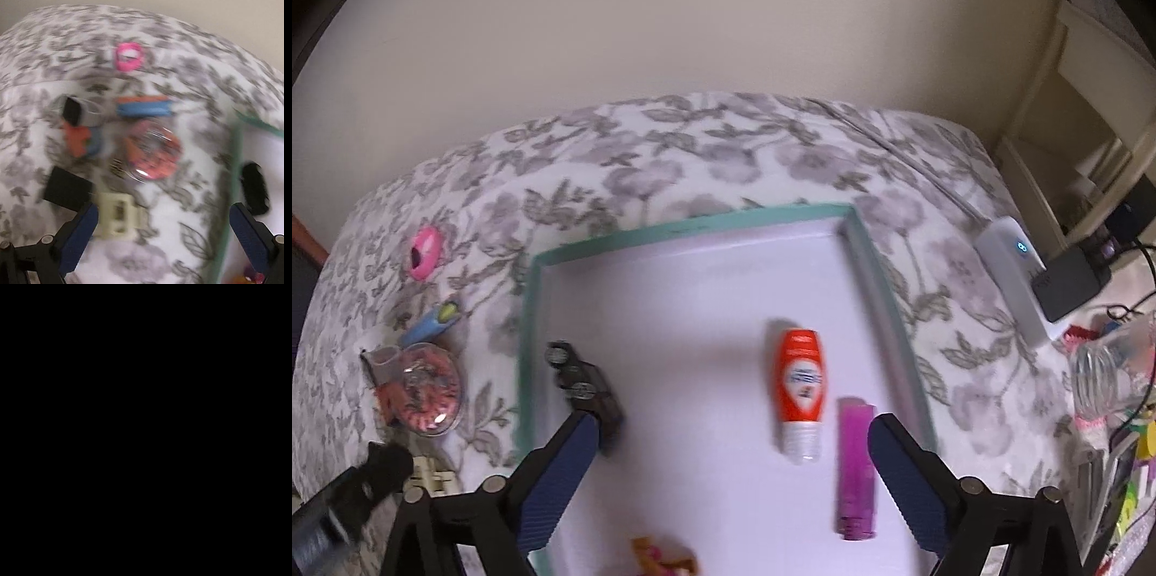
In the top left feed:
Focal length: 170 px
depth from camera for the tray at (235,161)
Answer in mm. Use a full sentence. The tray at (235,161) lies at roughly 193 mm from the camera.
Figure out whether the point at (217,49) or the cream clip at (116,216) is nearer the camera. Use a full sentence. In the depth comparison of the cream clip at (116,216) and the point at (217,49), the closer one is the cream clip at (116,216).
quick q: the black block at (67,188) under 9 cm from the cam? no
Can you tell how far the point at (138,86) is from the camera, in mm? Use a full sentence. Looking through the camera, the point at (138,86) is about 253 mm away.
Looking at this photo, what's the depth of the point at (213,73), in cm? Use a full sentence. The point at (213,73) sits 27.3 cm from the camera.
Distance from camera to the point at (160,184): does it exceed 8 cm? yes
